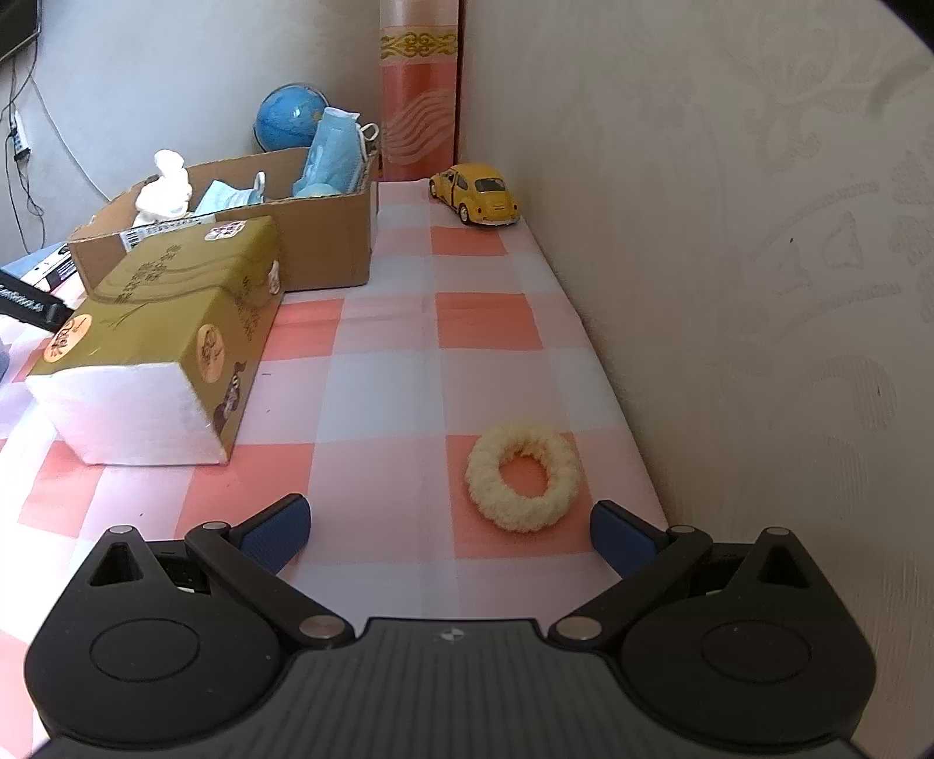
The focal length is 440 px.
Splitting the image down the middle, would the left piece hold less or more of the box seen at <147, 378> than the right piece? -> More
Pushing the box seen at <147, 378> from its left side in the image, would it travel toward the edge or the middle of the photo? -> The middle
